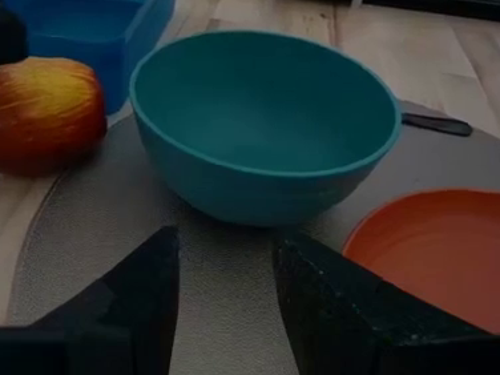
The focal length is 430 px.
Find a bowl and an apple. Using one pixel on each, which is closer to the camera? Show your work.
Bowl: at (265, 124), depth ≈ 30.4 cm
Apple: at (39, 111), depth ≈ 24.4 cm
Compare the depths: 24.4 < 30.4
Answer: apple
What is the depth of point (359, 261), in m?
0.221
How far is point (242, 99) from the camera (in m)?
0.306
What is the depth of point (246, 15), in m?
0.504
